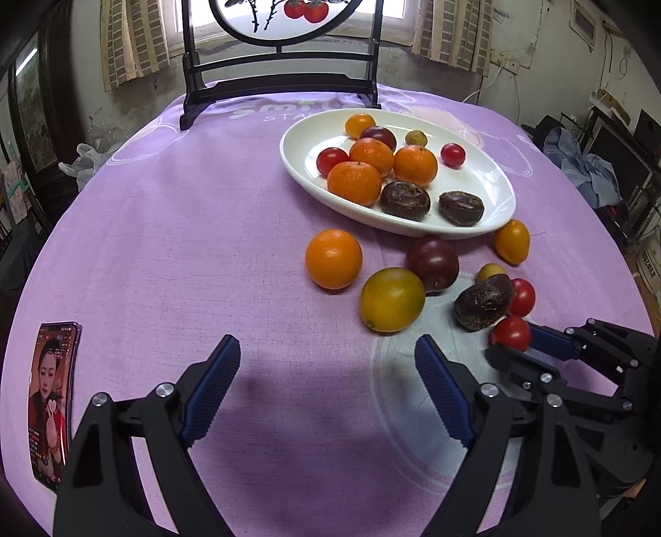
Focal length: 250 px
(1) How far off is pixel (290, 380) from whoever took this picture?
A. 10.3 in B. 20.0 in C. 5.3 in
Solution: C.
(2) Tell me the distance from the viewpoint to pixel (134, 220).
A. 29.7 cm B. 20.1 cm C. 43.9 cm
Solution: B.
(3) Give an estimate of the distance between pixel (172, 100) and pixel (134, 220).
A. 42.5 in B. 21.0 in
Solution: A.
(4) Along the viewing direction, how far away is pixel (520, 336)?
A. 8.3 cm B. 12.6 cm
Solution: B.
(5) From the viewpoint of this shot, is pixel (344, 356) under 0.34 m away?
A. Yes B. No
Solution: A.
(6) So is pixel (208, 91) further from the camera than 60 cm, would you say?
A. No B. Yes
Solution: A.
